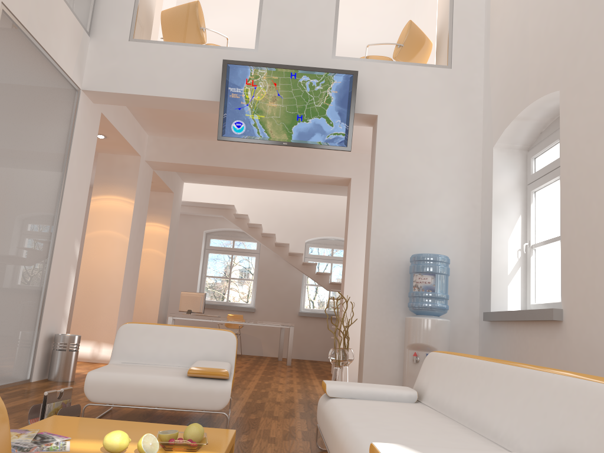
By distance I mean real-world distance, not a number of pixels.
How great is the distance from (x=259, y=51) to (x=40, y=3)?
2118 millimetres

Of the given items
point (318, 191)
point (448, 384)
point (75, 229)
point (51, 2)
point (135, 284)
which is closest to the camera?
point (448, 384)

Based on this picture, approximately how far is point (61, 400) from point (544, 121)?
4.47 meters

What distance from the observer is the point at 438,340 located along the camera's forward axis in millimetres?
4693

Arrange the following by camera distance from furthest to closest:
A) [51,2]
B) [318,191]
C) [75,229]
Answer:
1. [318,191]
2. [75,229]
3. [51,2]

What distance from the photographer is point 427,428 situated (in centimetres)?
218

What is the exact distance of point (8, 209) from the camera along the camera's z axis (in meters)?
4.38

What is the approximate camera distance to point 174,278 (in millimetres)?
11553

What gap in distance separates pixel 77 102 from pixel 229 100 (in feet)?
5.30

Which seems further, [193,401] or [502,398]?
[193,401]

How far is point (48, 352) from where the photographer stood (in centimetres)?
528

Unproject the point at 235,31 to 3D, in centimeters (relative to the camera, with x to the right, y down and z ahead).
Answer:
(-73, -213, 572)

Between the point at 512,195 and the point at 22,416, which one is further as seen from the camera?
the point at 512,195

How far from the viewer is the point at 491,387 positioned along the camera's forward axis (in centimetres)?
223

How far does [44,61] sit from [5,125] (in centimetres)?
87

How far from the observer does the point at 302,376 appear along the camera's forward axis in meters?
7.63

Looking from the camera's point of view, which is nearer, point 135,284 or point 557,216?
point 557,216

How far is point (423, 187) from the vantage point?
5.42m

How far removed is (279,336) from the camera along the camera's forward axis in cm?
1137

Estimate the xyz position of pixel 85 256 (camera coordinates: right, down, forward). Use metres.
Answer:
(-3.09, 0.43, 7.46)

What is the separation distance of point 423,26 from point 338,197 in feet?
21.0

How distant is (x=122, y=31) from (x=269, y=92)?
1796 millimetres

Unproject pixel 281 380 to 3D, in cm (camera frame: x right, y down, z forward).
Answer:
(-27, 202, 686)
